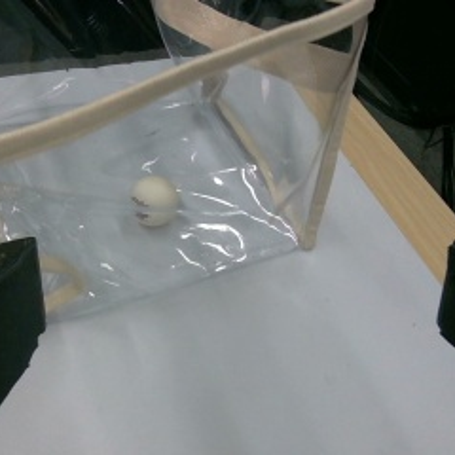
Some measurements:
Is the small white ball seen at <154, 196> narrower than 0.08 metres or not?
Yes.

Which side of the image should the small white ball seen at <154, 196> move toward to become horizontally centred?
right

